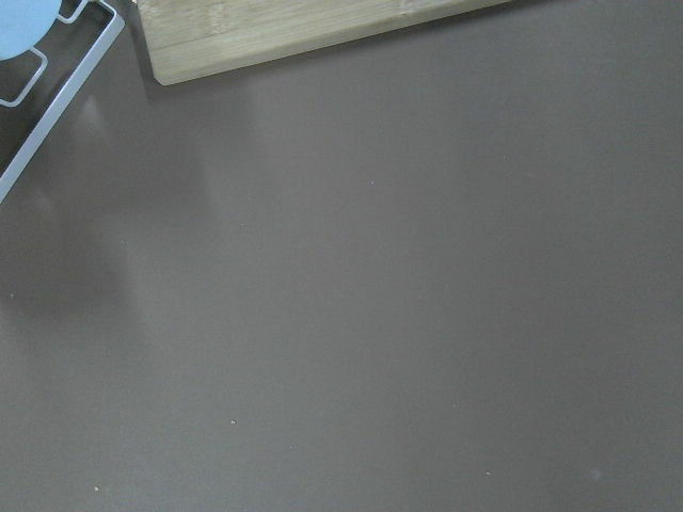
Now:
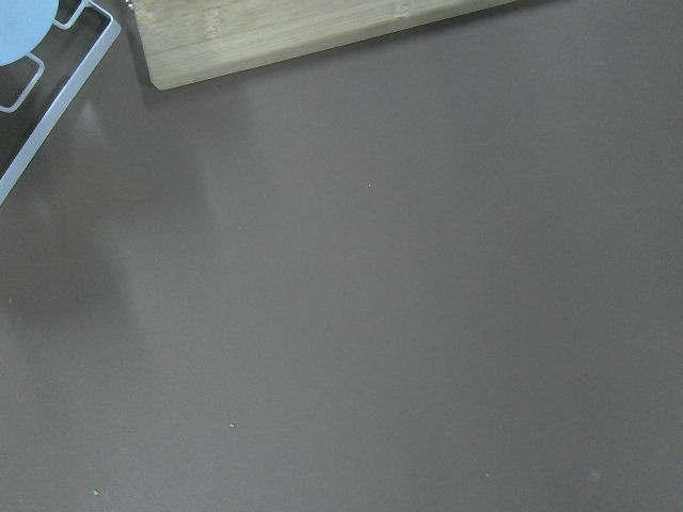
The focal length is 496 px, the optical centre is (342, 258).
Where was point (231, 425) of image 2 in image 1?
[232, 421]
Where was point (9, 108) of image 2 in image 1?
[11, 102]
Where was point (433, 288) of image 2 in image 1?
[436, 286]
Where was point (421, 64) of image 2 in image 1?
[424, 61]
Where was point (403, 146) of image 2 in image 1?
[407, 144]
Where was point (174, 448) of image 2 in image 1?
[175, 444]
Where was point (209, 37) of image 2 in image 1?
[213, 33]
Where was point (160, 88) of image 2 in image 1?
[163, 83]
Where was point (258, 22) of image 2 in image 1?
[262, 18]
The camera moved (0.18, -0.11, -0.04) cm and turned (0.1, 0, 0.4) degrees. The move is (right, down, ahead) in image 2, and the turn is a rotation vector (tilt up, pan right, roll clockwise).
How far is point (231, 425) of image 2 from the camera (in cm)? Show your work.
In image 1: (232, 421)
Lens distortion: small
Corrected for the turn = (232, 421) rotated by (-0.1, 0, -0.4) degrees = (233, 423)
Disparity in x = 233 − 231 = 2 px, too small to triangulate
Estimated depth ≈ 35.8 cm
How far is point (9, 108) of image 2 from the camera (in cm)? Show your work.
In image 1: (11, 102)
Lens distortion: small
Corrected for the turn = (11, 102) rotated by (-0.1, 0, -0.4) degrees = (10, 105)
Disparity in y = 105 − 108 = -3 px, too small to triangulate
Estimated depth ≈ 35.4 cm
